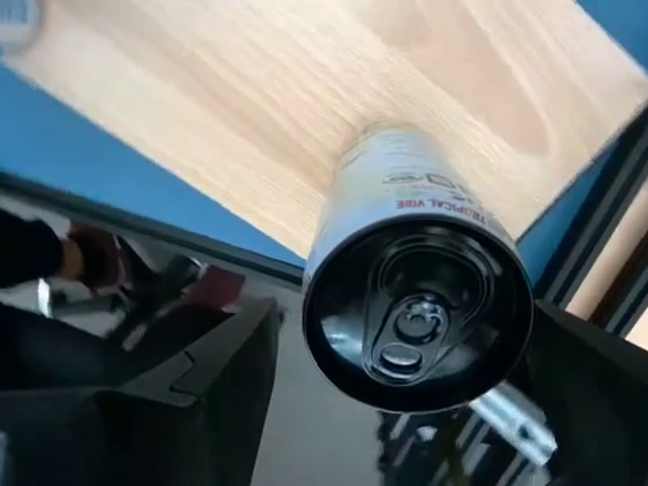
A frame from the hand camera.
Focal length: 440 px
Question: offset fingertips→the upright can located at (416, 231), gripper frame, all three axes
Answer: To get to the upright can located at (416, 231): 0.000 m to the right, 0.024 m up and 0.005 m back.

